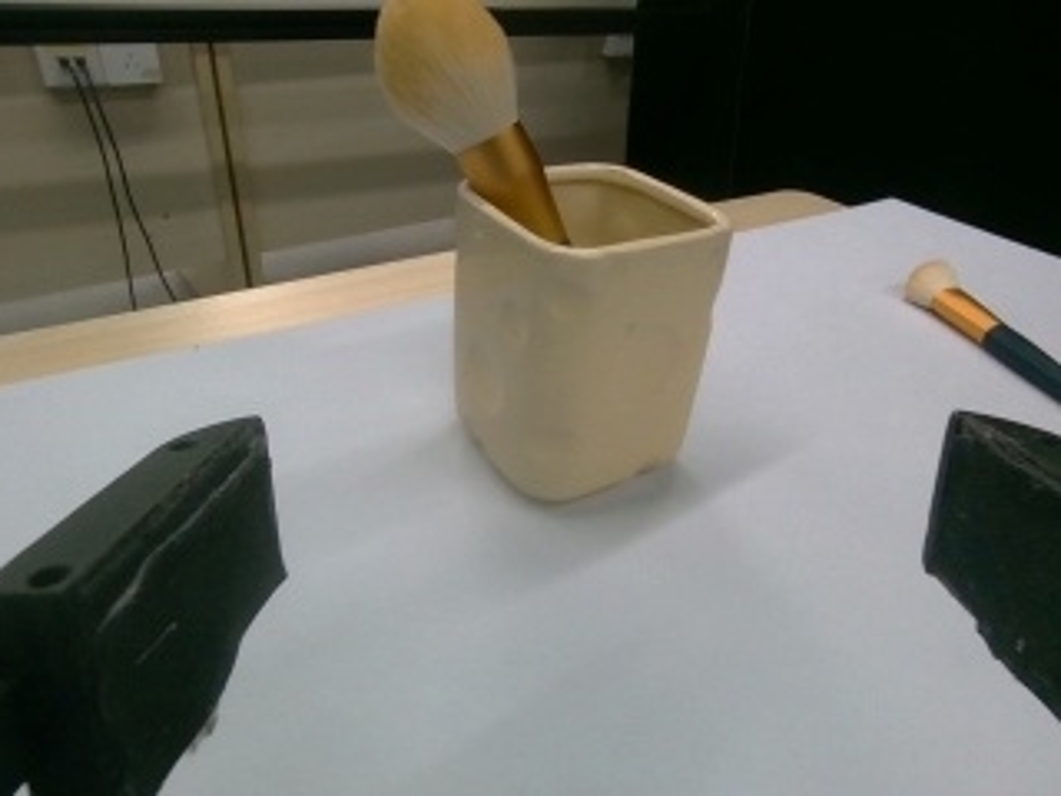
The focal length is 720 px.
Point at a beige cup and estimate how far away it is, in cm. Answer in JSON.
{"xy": [581, 323], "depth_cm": 23.4}
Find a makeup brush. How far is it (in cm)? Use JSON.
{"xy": [933, 286], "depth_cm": 45.3}
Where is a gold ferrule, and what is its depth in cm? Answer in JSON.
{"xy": [502, 170], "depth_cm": 25.0}
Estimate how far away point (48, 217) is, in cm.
119.1
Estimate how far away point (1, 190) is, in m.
1.135
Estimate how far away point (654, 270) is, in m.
0.236
